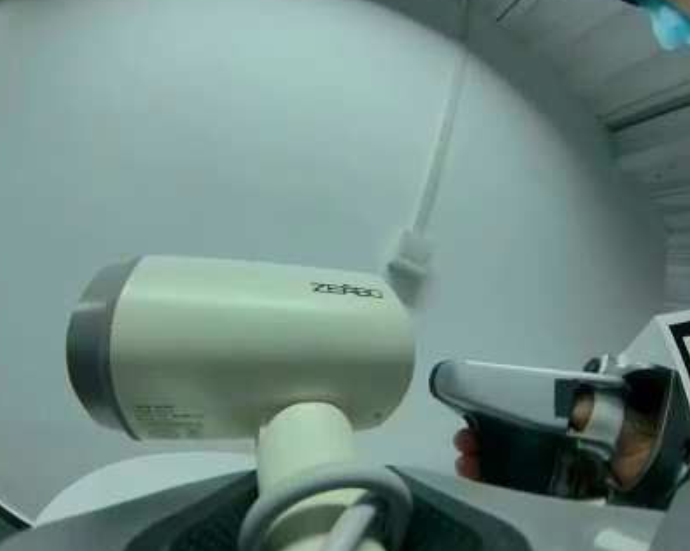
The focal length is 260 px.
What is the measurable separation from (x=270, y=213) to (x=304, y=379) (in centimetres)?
54.1

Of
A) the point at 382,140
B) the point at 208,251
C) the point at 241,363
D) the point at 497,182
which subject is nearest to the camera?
the point at 241,363

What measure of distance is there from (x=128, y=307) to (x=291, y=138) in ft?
2.081

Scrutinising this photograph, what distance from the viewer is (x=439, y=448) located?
63.1 cm

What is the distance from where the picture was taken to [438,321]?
2.152 ft

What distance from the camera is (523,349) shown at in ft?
2.435

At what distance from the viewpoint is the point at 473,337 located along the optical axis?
685mm

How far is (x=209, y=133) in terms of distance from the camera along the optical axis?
0.557m

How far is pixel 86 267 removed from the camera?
0.448m

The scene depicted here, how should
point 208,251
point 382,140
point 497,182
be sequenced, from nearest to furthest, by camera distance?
point 208,251 < point 382,140 < point 497,182

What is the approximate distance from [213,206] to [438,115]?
25.73 inches

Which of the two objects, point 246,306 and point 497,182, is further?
point 497,182

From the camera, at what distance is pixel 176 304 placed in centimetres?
7.2

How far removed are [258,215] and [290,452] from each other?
56.0 centimetres

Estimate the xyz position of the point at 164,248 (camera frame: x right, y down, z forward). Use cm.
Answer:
(-38.5, -7.4, 50.3)

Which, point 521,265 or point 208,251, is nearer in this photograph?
point 208,251

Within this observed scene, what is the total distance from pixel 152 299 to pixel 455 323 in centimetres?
70.7

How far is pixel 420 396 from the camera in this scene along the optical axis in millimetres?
625

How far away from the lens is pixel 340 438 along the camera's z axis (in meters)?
0.072

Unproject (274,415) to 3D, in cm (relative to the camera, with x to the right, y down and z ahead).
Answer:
(-2.4, 4.7, 7.8)

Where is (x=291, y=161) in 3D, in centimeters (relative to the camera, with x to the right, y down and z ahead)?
(-11.7, -26.6, 59.7)

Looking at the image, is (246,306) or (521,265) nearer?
(246,306)

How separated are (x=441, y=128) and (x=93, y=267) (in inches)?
37.49
